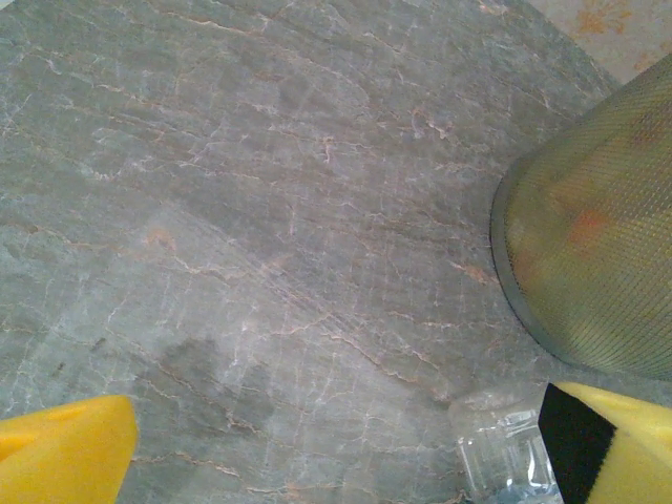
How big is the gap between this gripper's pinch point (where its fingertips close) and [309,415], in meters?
0.191

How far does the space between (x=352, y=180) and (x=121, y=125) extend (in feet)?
0.546

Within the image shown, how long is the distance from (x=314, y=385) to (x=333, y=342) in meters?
0.031

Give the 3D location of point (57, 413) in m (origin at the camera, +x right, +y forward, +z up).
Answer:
(-0.056, 0.083, -0.032)

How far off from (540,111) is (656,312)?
9.19 inches

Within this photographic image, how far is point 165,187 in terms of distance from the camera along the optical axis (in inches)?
10.84

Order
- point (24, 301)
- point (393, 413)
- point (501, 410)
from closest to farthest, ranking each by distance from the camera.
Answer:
point (24, 301) → point (393, 413) → point (501, 410)

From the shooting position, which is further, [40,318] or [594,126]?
[594,126]

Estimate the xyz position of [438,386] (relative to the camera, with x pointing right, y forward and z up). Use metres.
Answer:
(0.079, 0.303, -0.098)

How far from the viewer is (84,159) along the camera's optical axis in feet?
0.865

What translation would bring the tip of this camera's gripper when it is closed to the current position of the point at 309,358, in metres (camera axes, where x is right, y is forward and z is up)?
(-0.016, 0.185, -0.036)

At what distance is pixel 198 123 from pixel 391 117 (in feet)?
0.510

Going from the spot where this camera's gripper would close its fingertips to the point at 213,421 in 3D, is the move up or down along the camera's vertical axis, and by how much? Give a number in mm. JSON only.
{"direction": "down", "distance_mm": 69}

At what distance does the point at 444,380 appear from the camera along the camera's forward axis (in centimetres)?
30.5

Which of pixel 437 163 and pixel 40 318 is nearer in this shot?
pixel 40 318

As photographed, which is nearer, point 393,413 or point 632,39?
point 393,413

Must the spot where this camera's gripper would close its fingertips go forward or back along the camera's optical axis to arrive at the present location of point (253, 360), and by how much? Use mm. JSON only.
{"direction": "forward", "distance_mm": 174}

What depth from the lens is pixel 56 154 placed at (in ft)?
0.850

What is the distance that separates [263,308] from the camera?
0.277 metres

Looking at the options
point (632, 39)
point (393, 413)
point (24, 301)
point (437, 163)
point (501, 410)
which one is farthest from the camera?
point (632, 39)

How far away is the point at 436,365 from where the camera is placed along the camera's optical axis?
1.003 feet

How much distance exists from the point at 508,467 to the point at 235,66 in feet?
1.197

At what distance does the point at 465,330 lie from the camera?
1.053 ft

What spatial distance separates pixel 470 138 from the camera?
1.208ft

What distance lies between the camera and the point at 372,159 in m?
0.331

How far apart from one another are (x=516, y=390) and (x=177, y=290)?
10.39 inches

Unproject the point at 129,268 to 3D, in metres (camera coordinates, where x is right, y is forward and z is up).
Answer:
(-0.126, 0.257, -0.010)
